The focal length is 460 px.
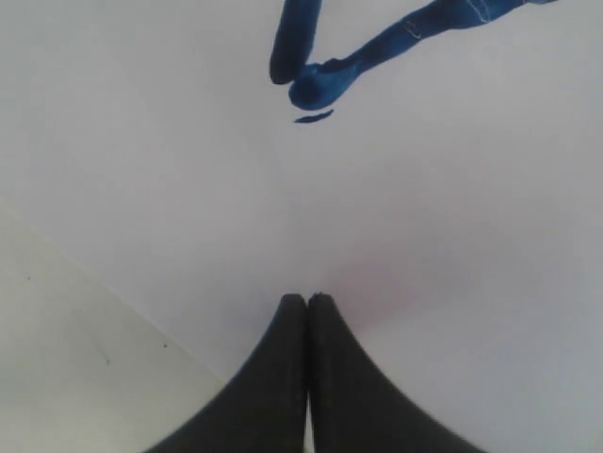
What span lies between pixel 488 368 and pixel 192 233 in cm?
10.2

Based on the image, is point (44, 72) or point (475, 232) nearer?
point (44, 72)

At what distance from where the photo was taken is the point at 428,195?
0.142 metres

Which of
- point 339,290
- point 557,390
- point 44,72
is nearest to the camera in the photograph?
point 44,72

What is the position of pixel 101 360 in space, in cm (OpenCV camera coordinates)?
(-5.0, 3.9, 11.7)

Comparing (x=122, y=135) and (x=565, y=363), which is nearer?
(x=122, y=135)

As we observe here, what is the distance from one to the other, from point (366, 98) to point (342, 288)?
0.183 feet

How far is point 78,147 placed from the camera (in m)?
0.115

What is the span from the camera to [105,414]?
117 millimetres

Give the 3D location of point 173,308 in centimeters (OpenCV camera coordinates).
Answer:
(-3.3, 2.7, 12.2)

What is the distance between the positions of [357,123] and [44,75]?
0.082 metres

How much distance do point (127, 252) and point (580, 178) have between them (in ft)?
0.475

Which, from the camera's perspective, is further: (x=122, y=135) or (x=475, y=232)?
(x=475, y=232)

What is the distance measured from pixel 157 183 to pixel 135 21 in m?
0.041

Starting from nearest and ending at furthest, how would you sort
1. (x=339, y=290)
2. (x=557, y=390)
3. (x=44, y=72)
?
(x=44, y=72) → (x=339, y=290) → (x=557, y=390)

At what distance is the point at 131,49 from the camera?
0.388 feet

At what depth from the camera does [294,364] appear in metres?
0.083

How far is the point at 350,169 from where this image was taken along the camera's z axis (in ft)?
0.443

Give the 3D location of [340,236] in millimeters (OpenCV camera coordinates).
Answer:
(12, 9, 134)

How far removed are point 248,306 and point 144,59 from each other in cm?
7.0

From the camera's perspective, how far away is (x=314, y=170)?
0.433 ft

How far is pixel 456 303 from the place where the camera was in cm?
14.5

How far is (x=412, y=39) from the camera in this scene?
0.458 ft
